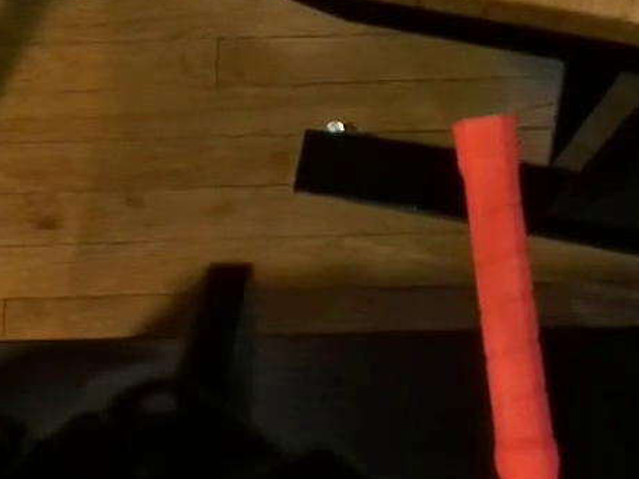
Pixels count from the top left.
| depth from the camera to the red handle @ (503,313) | 448 millimetres. |
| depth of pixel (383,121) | 1244 millimetres. |
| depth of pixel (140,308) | 1227 millimetres. |
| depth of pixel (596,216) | 1036 millimetres. |
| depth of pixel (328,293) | 1213 millimetres. |
